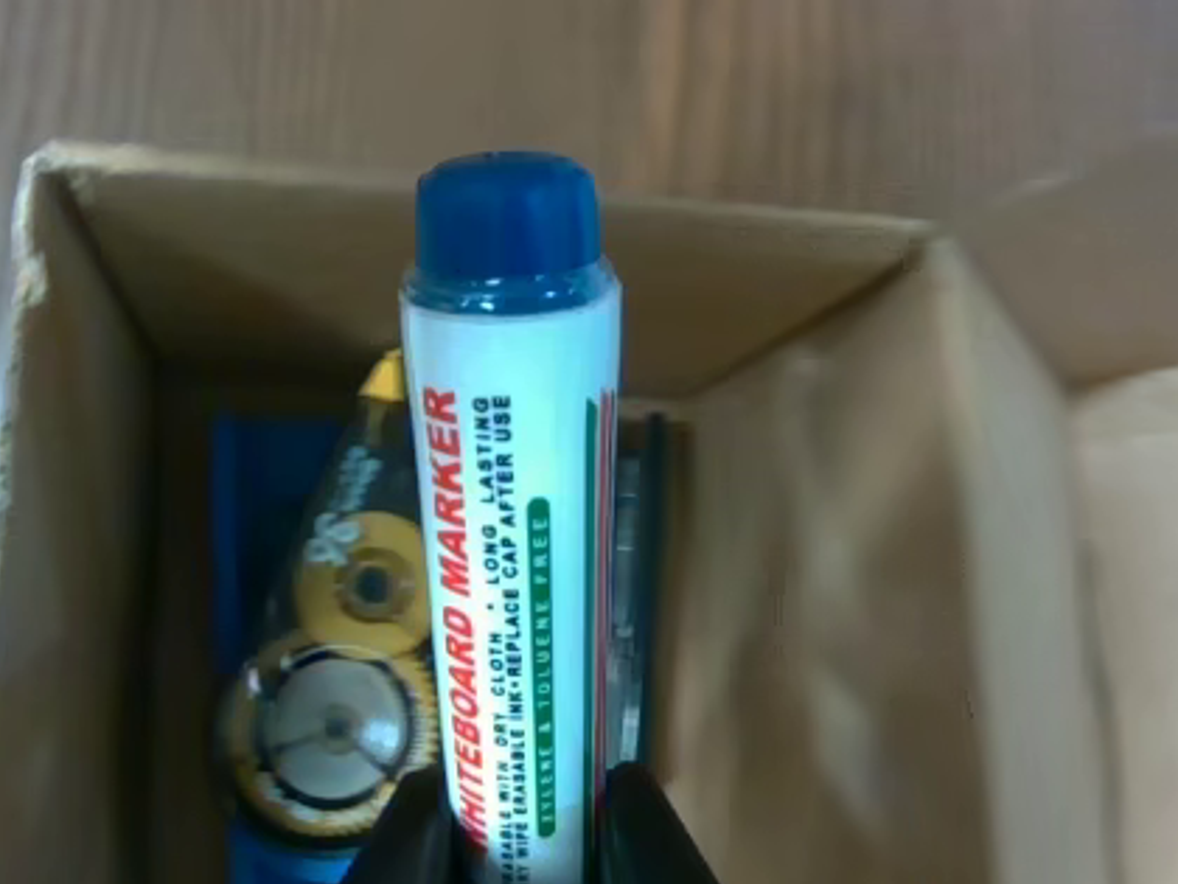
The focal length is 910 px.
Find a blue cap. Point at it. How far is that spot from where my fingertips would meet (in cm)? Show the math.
Where the fingertips would meet: at (539, 835), depth ≈ 9.5 cm
Blue cap: at (509, 206), depth ≈ 5.9 cm
Ahead = object depth - fingertip depth = 5.9 - 9.5 = -3.6 cm
Right of the fingertips ≈ -0.2 cm
Down from the fingertips ≈ -5.4 cm
Total distance = sqrt(ahead^2 + right^2 + down^2) = sqrt((-3.6)^2 + (-0.2)^2 + (-5.4)^2) = 6.5 cm
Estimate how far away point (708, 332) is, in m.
0.18
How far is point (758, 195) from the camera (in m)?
0.26
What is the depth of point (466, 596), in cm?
6.9
